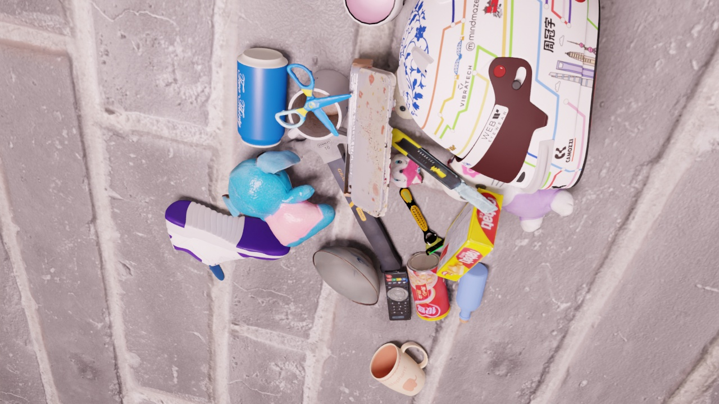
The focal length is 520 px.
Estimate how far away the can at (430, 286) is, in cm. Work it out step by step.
Edge pixels: (419, 251), (436, 320)
Actual size parallel to the image plane ≈ 13.6 cm
Size in pixels = √((436 − 419)² + (320 − 251)²) = 71 px
Distance from the camera = focal length × actual size / size in pixels = 520 × 13.6 / 71 = 99.6 cm
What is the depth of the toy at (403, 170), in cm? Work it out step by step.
Edge pixels: (400, 153), (400, 188)
Actual size parallel to the image plane ≈ 5.9 cm
Size in pixels = 188 − 153 = 35 px
Distance from the camera = focal length × actual size / size in pixels = 520 × 5.9 / 35 = 87.7 cm
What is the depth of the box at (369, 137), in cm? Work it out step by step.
Edge pixels: (372, 60), (363, 210)
Actual size parallel to the image plane ≈ 22.9 cm
Size in pixels = √((372 − 363)² + (210 − 60)²) = 150 px
Distance from the camera = focal length × actual size / size in pixels = 520 × 22.9 / 150 = 79.4 cm
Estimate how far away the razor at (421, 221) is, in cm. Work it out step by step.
Edge pixels: (408, 188), (437, 251)
Actual size parallel to the image plane ≈ 12.6 cm
Size in pixels = √((437 − 408)² + (251 − 188)²) = 69 px
Distance from the camera = focal length × actual size / size in pixels = 520 × 12.6 / 69 = 95.0 cm
